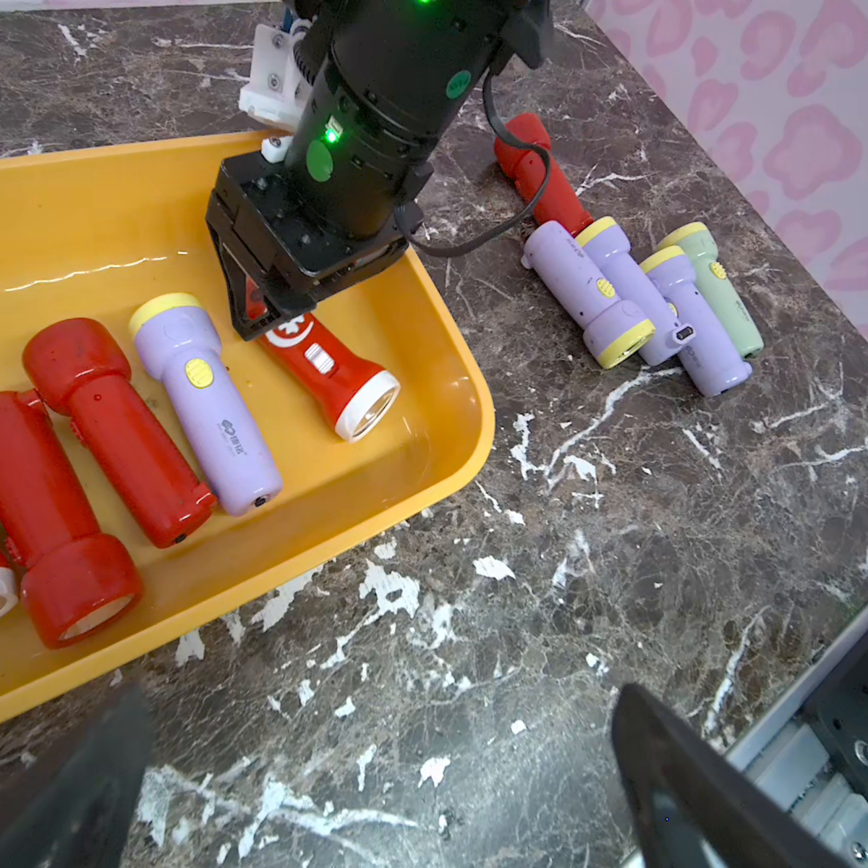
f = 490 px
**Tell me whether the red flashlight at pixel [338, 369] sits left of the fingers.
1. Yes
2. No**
1. Yes

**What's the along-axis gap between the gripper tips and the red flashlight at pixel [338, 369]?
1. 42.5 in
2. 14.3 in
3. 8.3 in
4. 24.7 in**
3. 8.3 in

